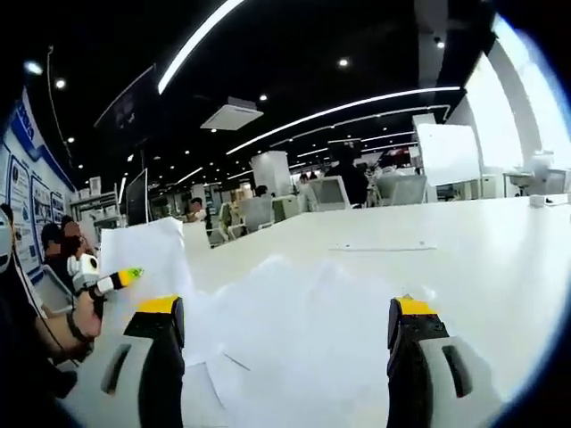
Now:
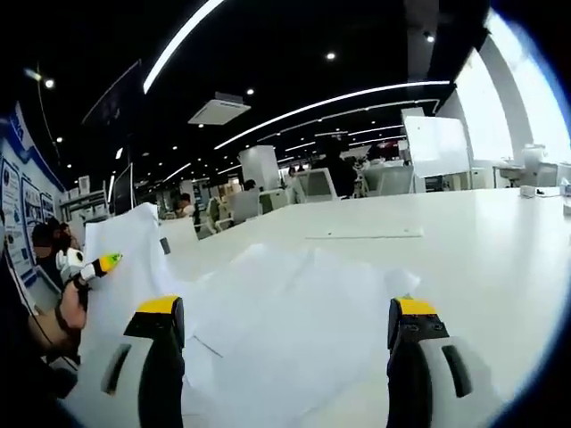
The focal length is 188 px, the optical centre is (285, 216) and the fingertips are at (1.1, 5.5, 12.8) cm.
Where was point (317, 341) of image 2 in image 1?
[339, 353]
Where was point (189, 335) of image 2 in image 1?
[217, 350]
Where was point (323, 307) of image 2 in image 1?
[343, 320]
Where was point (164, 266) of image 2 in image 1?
[190, 286]
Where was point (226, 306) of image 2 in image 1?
[248, 319]
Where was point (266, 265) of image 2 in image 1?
[283, 277]
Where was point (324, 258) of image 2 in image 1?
[341, 270]
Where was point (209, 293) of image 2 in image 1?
[227, 305]
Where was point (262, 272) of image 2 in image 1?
[281, 285]
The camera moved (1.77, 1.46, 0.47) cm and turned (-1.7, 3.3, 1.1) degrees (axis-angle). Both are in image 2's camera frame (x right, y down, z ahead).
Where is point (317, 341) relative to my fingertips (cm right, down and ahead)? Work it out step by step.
In image 1: (339, 353)
Lens distortion: too large to triangulate
Depth ~ 15.9 cm
Right of the camera ~ 3.2 cm
Down from the camera ~ 12.7 cm
Offset = (right, down, depth) - fingertips = (3.2, 12.7, 15.9) - (1.1, 5.5, 12.8) = (2.1, 7.2, 3.1) cm
Between the fingers? no
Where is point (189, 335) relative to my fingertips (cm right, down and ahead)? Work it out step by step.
In image 1: (217, 350)
Lens distortion: too large to triangulate
Depth ~ 18.2 cm
Right of the camera ~ -12.4 cm
Down from the camera ~ 15.3 cm
Offset = (right, down, depth) - fingertips = (-12.4, 15.3, 18.2) - (1.1, 5.5, 12.8) = (-13.5, 9.8, 5.4) cm
Between the fingers? no
